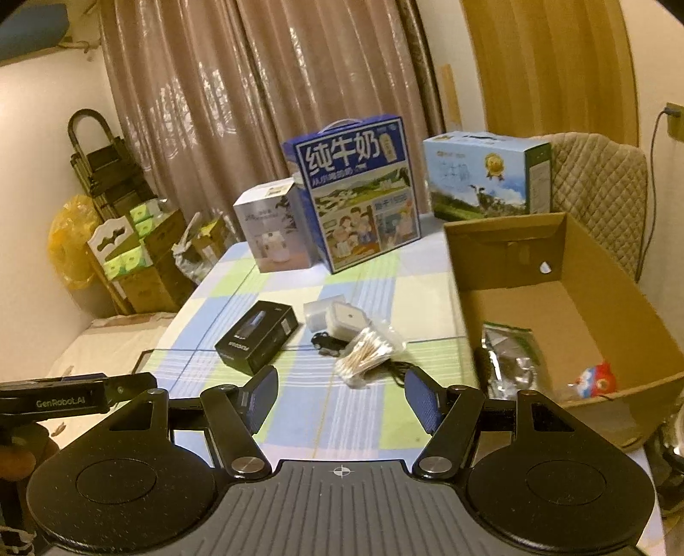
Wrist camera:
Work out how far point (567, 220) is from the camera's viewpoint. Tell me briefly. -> Measured from the camera, point (567, 220) is 39.0 cm away.
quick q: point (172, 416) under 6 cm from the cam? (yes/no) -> No.
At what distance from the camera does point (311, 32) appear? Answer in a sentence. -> The estimated depth of point (311, 32) from the camera is 114.9 cm.
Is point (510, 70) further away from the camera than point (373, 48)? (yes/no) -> No.
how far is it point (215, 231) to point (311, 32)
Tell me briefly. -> The distance from point (215, 231) to point (311, 32) is 107.1 cm.
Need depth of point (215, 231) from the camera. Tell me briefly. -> The photo places point (215, 231) at a depth of 125.0 cm.
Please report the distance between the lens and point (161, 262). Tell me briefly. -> The distance from the camera to point (161, 262) is 122.2 cm.
